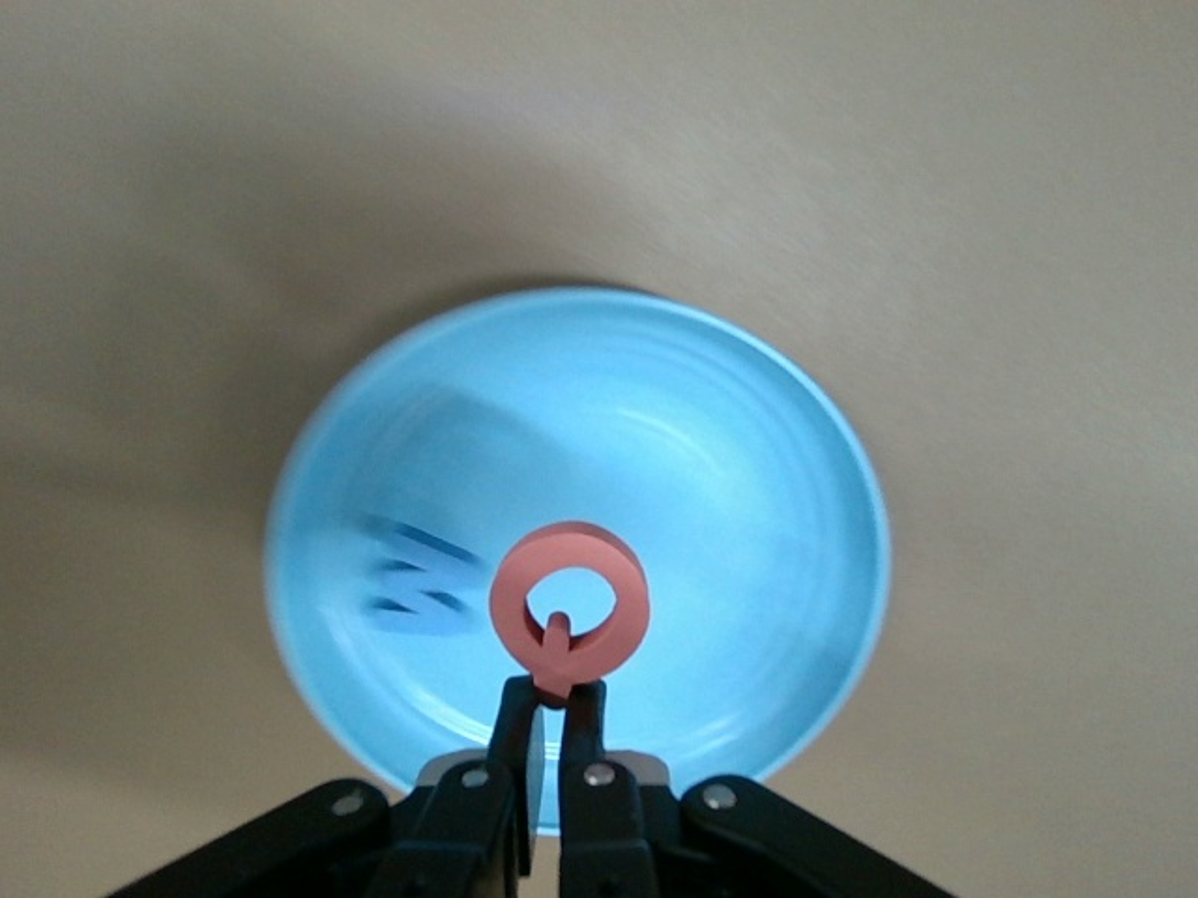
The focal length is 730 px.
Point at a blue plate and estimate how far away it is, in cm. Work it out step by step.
Position in the image: (618, 410)
Opposite edges: (268, 537), (888, 541)
Size in the image = √((888 − 268)² + (541 − 537)²) = 620 px
True size ≈ 19.3 cm
Distance from the camera = focal length × true size / size in the image = 730 × 19.3 / 620 = 22.7 cm
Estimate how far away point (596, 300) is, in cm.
20.2
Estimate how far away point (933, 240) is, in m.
0.22
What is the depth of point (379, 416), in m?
0.22
